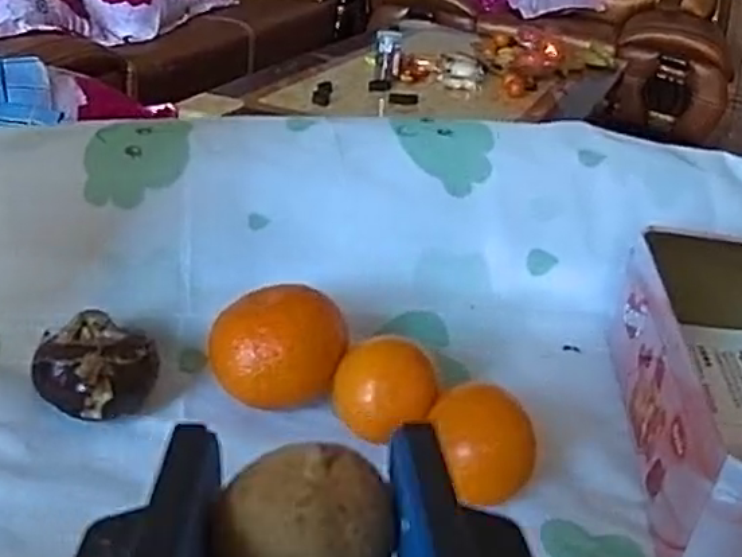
Estimate the dark brown fruit seen at column 94, row 365's real width, not how big it looks in the image. (in metres)
(Use "n/a" if it's out of view.)
Answer:
Maybe 0.041 metres.
Find a small round brown fruit. Give the pixel, then the depth in metres. (Use "n/a" if it's out of view.)
Answer:
column 303, row 540, 0.102 metres
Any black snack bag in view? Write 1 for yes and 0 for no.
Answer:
0
